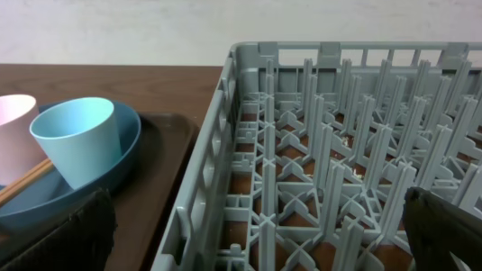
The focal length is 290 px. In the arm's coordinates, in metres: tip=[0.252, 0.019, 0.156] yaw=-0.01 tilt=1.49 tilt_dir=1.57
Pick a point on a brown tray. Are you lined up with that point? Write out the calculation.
Brown tray: at (143, 197)
Where the gripper would land if lowered straight down: below the image
Error right in the image: about -0.128 m
Error up in the image: about 0.164 m
Image right, in the arm's axes = (cos(yaw), sin(yaw)) = (cos(-0.01), sin(-0.01)) = (1.000, -0.010)
Image up, in the arm's axes = (-sin(yaw), cos(yaw)) = (0.010, 1.000)
Move = error right * image right + error up * image up = -0.128 * (1.000, -0.010) + 0.164 * (0.010, 1.000) = (-0.126, 0.165) m
Target = tip + move = (0.252, 0.019) + (-0.126, 0.165) = (0.126, 0.184) m
Distance to move = sqrt((-0.126)^2 + 0.165^2) = 0.208 m
Lined up (within 0.02 m)? 0.208 >= 0.02, so no
